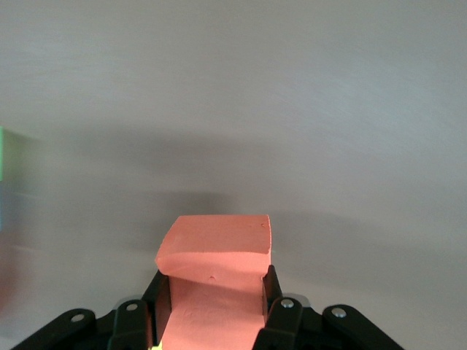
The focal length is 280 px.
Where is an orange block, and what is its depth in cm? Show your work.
Location: (214, 257)
Edges: (170, 282), (261, 282)
Size in pixels = 261 − 170 = 91 px
Physical size ≈ 4.6 cm
Distance = focal length × physical size / size in pixels = 280 × 4.6 / 91 = 14.2 cm
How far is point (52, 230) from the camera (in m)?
0.31
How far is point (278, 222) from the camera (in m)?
0.29
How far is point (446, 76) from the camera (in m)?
0.25
